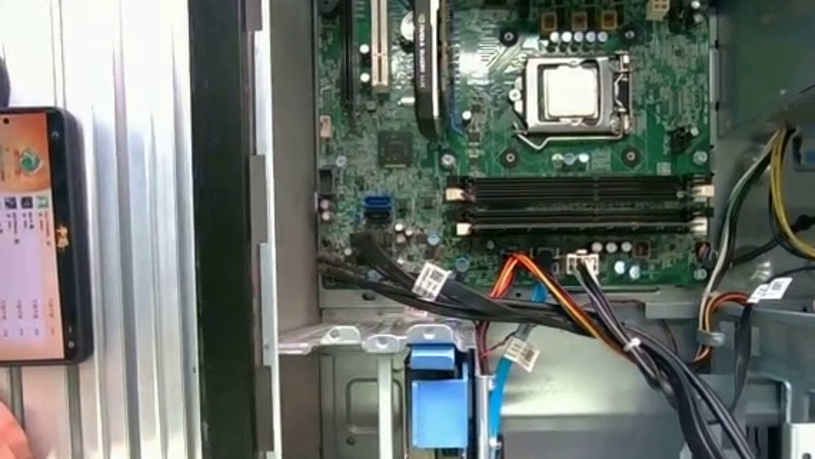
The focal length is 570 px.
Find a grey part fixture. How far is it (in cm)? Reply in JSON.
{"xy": [112, 422], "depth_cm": 38.1}
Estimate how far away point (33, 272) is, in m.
0.36
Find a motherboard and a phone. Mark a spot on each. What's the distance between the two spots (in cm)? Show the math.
Motherboard: pixel (512, 96), depth ~ 34.8 cm
Phone: pixel (46, 303), depth ~ 36.4 cm
Offset in the image plane ~ 32.8 cm
Depth offset = 36.4 - 34.8 = 1.6 cm
Straight-line distance = sqrt(offset in the image plane**2 + depth offset**2) = sqrt(32.8**2 + 1.6**2) = 32.8 cm
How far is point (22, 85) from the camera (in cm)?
36.9
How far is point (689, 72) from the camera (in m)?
0.35
